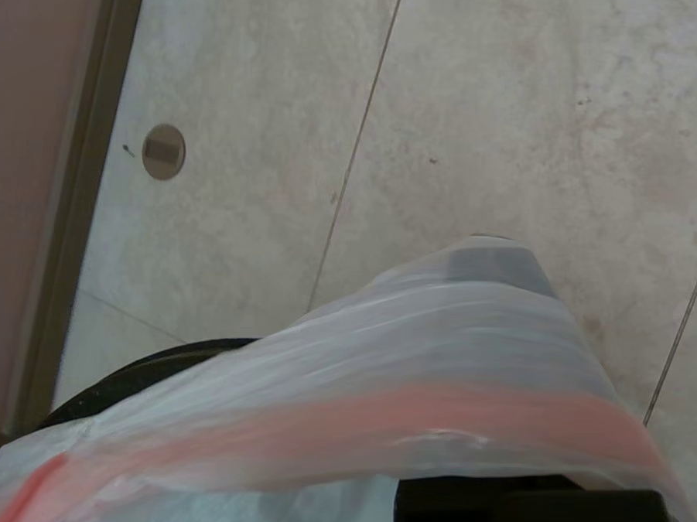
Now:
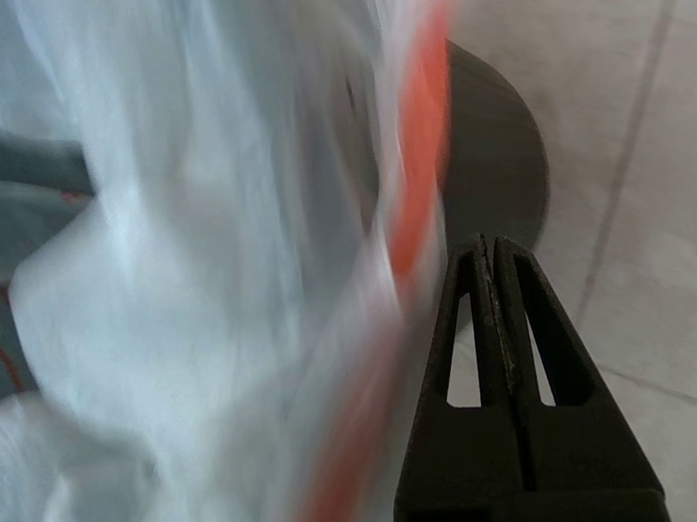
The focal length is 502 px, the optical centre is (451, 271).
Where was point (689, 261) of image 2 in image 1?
out of view
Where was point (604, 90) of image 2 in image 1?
[648, 326]
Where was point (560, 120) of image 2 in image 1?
[608, 343]
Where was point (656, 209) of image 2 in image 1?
[685, 429]
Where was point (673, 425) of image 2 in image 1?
out of view
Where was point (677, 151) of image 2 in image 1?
out of view
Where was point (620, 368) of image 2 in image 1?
out of view
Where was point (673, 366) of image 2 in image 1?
out of view
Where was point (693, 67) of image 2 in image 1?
out of view
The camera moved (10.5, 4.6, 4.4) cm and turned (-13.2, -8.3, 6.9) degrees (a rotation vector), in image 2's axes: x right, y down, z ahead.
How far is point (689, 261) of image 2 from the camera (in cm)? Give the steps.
Match in image 1: out of view, so can't triangulate
Estimated depth ≈ 30.2 cm
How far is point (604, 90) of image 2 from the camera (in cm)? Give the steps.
Match in image 1: (648, 326)
Lens distortion: small
Corrected for the turn = (648, 326) rotated by (13.2, 8.3, -6.9) degrees = (738, 179)
Shift in x = 738 − 604 = 134 px
Pixels from centre = 738 − 451 = 287 px
Depth = (focal length × move right − pixels from centre × move ahead) ÷ shift = (502 × 10.5 − 287 × 4.4) ÷ 134 = (5271 − 1262.8) ÷ 134 = 4008.2 ÷ 134 = 29.9 cm
